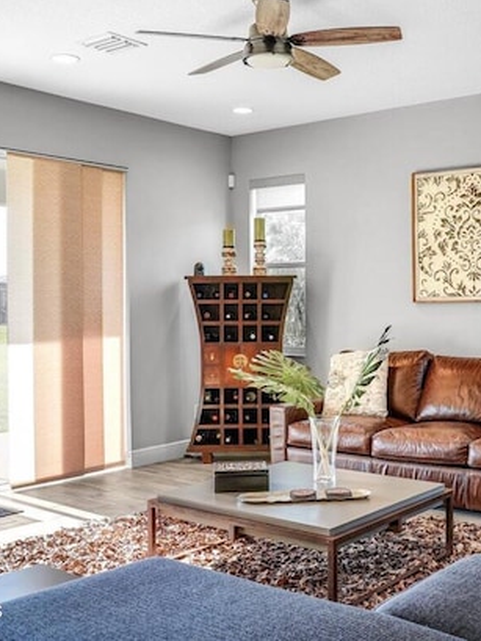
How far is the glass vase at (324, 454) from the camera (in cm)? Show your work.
Endpoints: (324, 415), (324, 491)
Physical size ≈ 35.8 cm
Apparent size = 491 - 415 = 76 px
Focal length ≈ 750 px
Distance from the camera = focal length × physical size / apparent size = 750 × 35.8 / 76 = 353.3 cm
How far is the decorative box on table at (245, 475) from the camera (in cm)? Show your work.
Endpoints: (213, 477), (269, 477)
Physical size ≈ 26.5 cm
Apparent size = 269 - 213 = 56 px
Distance from the camera = focal length × physical size / apparent size = 750 × 26.5 / 56 = 354.9 cm
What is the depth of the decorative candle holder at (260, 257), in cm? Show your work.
Endpoints: (259, 240), (259, 275)
Physical size ≈ 29.6 cm
Apparent size = 275 - 240 = 35 px
Distance from the camera = focal length × physical size / apparent size = 750 × 29.6 / 35 = 634.3 cm
